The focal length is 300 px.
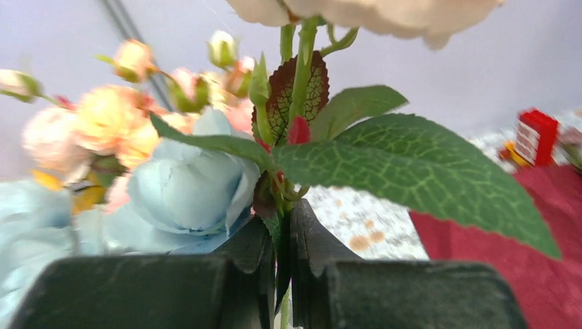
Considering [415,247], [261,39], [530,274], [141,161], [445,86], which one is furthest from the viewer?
[445,86]

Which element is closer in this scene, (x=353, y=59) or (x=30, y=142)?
(x=30, y=142)

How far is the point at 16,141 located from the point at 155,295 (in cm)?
42.9

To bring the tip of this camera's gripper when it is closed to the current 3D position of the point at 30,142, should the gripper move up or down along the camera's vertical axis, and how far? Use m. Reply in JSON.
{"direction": "up", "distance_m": 0.043}

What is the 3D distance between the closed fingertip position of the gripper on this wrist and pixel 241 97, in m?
0.141

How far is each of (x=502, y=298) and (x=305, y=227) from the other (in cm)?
7.1

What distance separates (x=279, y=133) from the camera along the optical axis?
0.335ft

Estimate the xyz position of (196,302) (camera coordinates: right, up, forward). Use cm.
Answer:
(-1.0, -1.4, 3.0)

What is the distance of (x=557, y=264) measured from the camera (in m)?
0.451

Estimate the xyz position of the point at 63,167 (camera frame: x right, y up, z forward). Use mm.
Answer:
(-208, 0, 266)

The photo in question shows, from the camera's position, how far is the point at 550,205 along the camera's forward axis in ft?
1.729

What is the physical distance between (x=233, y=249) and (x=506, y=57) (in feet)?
2.691

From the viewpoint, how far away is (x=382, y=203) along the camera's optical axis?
0.679 m

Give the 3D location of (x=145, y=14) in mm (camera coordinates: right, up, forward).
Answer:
(-296, 308, 587)

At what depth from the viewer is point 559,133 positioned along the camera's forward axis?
0.679 metres

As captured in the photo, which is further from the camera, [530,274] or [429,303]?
[530,274]

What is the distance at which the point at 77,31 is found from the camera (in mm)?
519

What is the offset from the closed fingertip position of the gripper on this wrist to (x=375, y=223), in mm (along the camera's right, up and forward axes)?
(183, -103, 490)

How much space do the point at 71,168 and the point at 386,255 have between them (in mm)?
519

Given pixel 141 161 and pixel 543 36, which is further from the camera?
pixel 543 36

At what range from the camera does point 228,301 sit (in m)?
0.036

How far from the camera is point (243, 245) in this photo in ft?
0.275

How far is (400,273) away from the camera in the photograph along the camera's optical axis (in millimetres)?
32

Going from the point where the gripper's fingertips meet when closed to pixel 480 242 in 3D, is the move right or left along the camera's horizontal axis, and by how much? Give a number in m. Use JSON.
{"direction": "right", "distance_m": 0.333}

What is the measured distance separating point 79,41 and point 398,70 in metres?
0.642

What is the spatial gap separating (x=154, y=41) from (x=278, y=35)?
10.37 inches

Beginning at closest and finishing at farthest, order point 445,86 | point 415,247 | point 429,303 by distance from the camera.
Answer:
point 429,303 → point 415,247 → point 445,86
